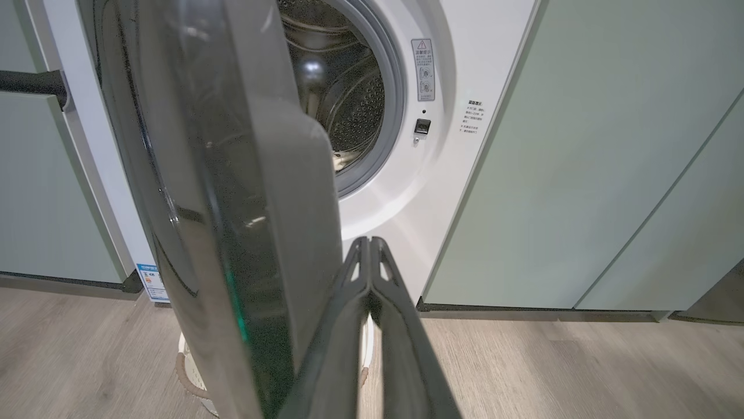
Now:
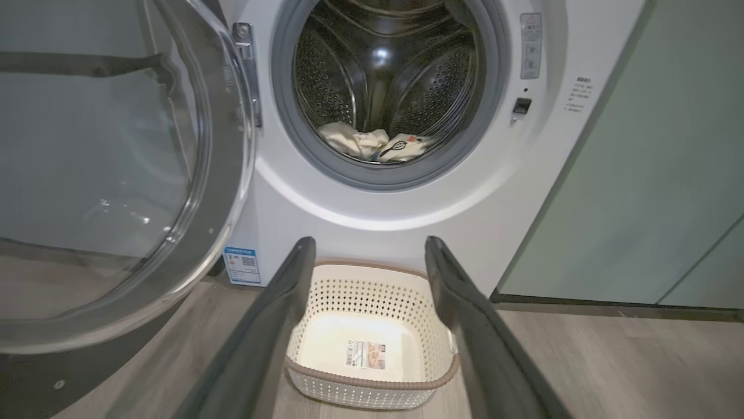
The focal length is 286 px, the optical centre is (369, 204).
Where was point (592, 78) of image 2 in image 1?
[483, 101]
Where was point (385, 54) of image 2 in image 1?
[315, 68]
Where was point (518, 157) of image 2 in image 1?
[424, 175]
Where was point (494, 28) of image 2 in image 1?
[387, 53]
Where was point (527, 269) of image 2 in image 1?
[447, 279]
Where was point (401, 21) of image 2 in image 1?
[327, 36]
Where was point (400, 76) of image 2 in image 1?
[331, 90]
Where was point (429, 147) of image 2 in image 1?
[349, 162]
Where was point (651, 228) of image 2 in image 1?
[558, 239]
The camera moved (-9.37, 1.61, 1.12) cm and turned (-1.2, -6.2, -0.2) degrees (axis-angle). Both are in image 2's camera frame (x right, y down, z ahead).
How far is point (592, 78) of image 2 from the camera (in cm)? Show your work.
In image 1: (483, 101)
Lens distortion: too large to triangulate
Depth ≈ 36.4 cm
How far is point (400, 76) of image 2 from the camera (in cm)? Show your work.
In image 1: (331, 90)
Lens distortion: small
Corrected for the turn = (331, 90) rotated by (1.2, 6.2, 0.2) degrees = (362, 84)
Parallax in x = 362 − 400 = -38 px
Pixels from centre = 362 − 369 = -7 px
Depth = (focal length × move right − pixels from centre × move ahead) ÷ parallax = (286 × (-9.37) − (-7) × 1.12) ÷ (-38) = (-2679.82 − (-7.84)) ÷ (-38) = -2671.98 ÷ (-38) = 70.3 cm
